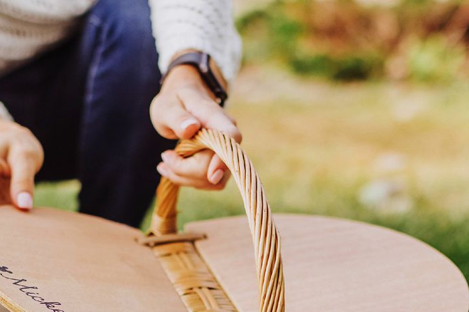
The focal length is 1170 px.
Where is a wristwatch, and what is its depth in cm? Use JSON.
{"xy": [203, 71], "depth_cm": 118.7}
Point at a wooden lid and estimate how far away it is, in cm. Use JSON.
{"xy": [345, 294], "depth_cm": 108.0}
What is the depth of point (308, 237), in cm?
119.0
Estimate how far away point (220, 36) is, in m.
1.276
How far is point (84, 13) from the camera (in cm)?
142.2
